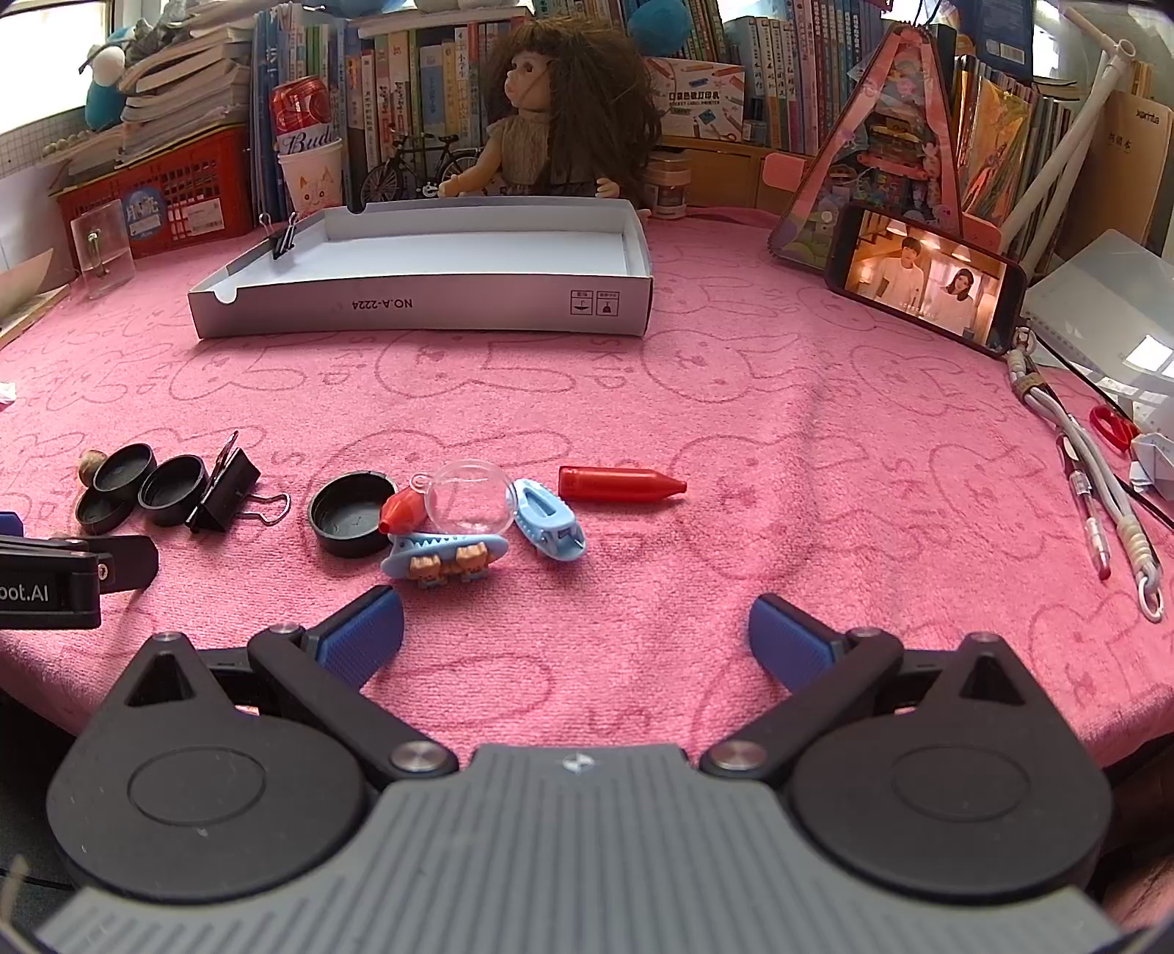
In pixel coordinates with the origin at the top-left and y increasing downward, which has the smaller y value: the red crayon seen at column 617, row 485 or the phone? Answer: the phone
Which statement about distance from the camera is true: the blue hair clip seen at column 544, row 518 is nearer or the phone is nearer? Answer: the blue hair clip is nearer
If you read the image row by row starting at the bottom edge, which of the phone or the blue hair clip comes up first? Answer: the blue hair clip
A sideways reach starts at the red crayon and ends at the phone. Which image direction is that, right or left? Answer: right
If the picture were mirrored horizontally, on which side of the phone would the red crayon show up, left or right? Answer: right
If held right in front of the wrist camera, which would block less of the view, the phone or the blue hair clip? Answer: the blue hair clip
